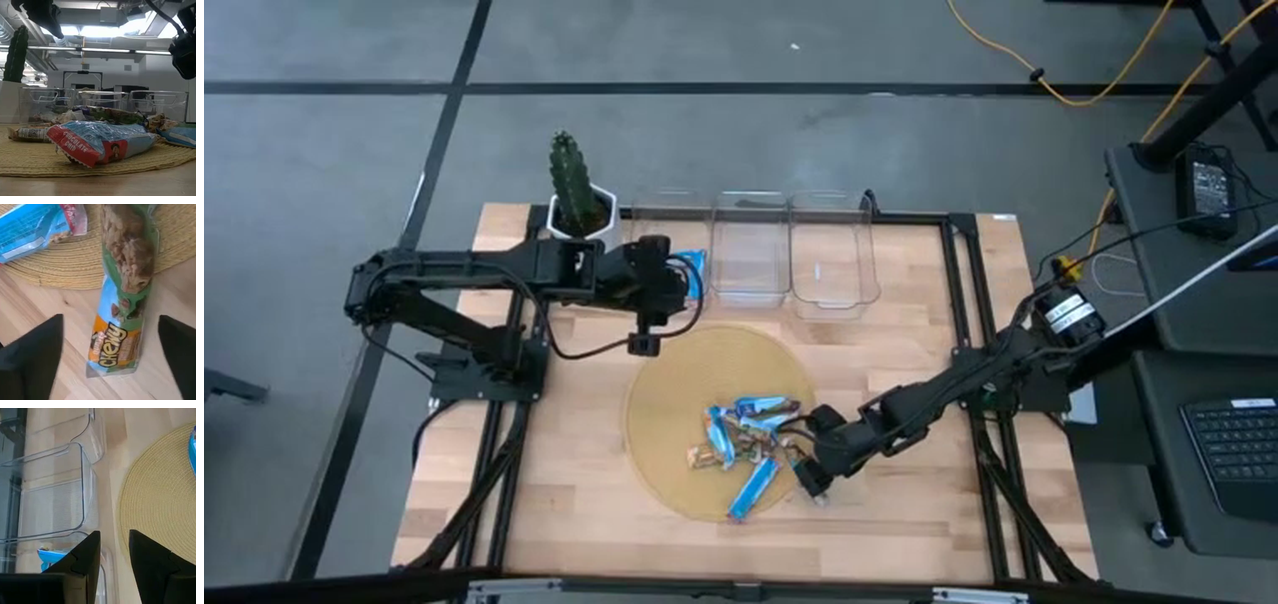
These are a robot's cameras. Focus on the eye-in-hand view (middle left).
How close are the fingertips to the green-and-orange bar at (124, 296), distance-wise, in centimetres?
Approx. 1.6 cm.
